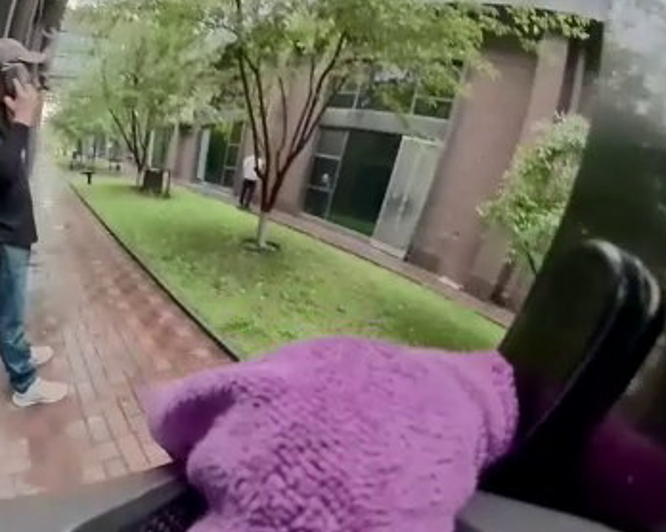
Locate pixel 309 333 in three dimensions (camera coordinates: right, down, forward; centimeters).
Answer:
(-19.1, 56.0, 234.3)

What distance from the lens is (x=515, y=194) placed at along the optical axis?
2294 mm

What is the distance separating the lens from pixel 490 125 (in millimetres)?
5361

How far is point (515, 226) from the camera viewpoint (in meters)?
2.150

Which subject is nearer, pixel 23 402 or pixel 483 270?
pixel 23 402

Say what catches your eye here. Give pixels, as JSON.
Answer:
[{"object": "purple cloth", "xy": [322, 492]}, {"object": "black handle", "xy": [588, 349]}]

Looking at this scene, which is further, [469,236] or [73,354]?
[469,236]

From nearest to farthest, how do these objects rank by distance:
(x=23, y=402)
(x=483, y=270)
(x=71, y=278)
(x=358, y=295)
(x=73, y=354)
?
(x=23, y=402) → (x=73, y=354) → (x=71, y=278) → (x=358, y=295) → (x=483, y=270)

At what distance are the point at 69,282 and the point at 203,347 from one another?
1.677 metres

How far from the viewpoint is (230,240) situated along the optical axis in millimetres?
4268

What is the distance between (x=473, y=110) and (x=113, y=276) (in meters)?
6.727

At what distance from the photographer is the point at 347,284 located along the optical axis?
378.8cm

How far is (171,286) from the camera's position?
2.488 meters

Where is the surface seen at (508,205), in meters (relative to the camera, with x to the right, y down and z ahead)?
(1.440, -0.526, 2.308)

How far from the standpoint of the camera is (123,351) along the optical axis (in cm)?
153.0

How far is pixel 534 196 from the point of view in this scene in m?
2.166

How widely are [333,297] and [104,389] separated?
7.996ft

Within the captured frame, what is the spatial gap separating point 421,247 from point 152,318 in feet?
18.144
